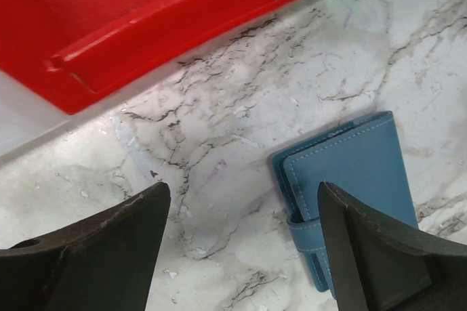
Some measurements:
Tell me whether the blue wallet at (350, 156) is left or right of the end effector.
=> Right.
